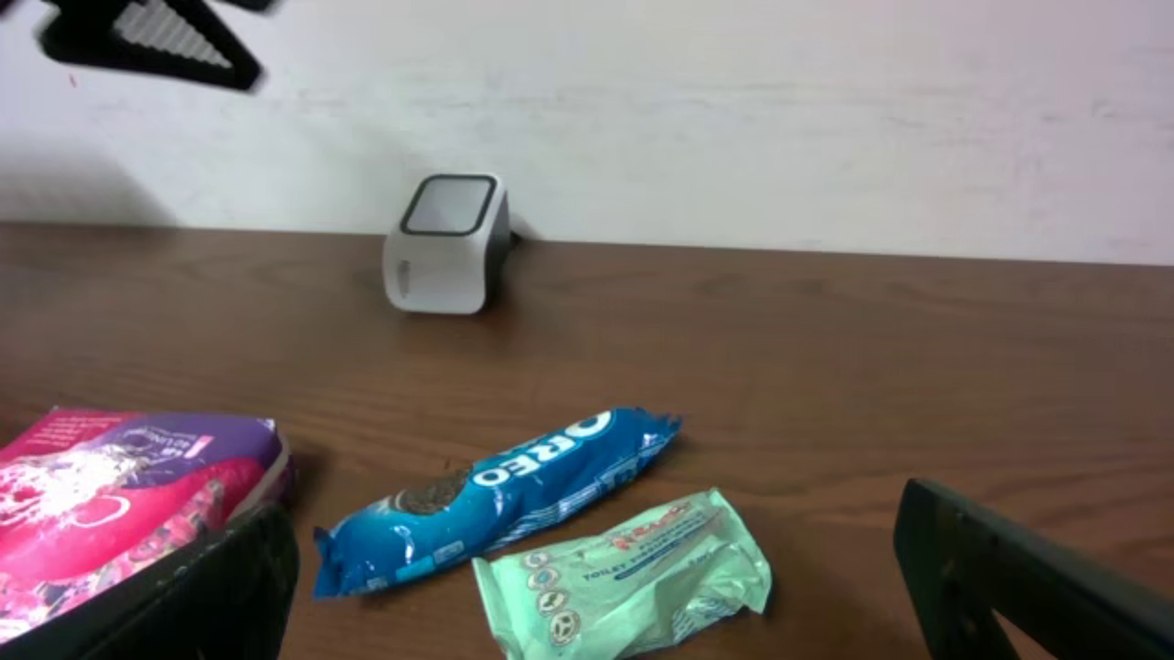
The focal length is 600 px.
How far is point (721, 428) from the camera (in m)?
0.37
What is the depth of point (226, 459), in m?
0.28
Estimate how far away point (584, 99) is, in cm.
55.2
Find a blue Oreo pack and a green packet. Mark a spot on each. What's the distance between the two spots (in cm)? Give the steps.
Blue Oreo pack: at (430, 528), depth: about 26.9 cm
Green packet: at (600, 596), depth: about 23.5 cm
Difference across the image: about 7.8 cm
Depth difference = 26.9 - 23.5 = 3.4 cm
Straight-line distance = sqrt(difference across the image^2 + depth difference^2) = sqrt(7.8^2 + 3.4^2) = 8.5 cm
